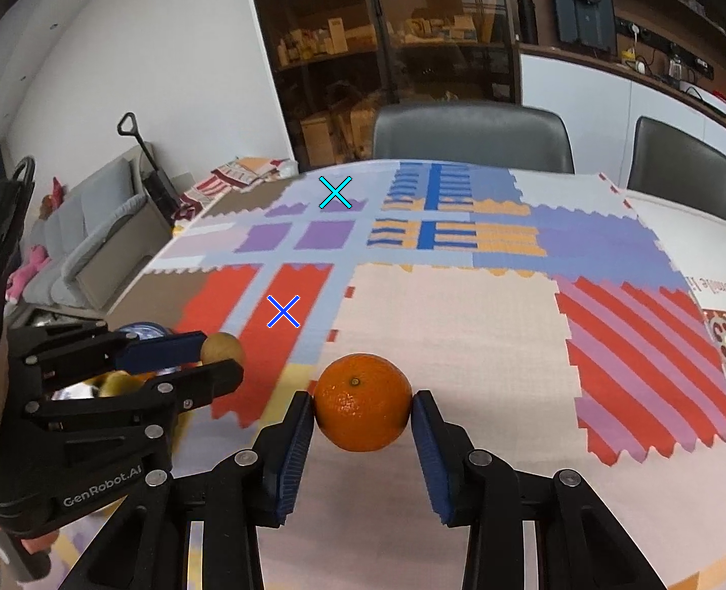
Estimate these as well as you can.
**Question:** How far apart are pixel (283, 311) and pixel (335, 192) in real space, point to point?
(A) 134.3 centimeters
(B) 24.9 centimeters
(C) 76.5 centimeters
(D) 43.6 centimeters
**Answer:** (B)

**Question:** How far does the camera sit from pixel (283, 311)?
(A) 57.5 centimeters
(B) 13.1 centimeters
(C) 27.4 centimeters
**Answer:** (C)

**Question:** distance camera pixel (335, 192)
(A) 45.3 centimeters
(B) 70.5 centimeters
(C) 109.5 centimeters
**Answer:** (A)

